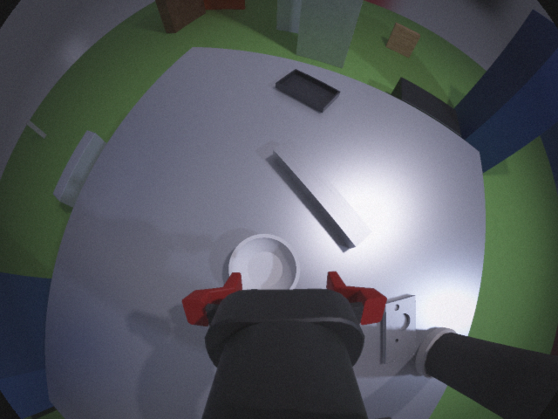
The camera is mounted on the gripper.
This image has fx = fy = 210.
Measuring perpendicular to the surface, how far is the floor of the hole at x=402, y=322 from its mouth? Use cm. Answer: Approx. 0.6 centimetres
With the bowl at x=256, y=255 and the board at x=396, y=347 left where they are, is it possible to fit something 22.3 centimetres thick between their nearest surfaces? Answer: No
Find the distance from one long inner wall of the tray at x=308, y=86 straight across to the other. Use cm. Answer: Approx. 5.8 centimetres
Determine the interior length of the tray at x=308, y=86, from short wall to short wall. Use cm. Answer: Approx. 9.8 centimetres
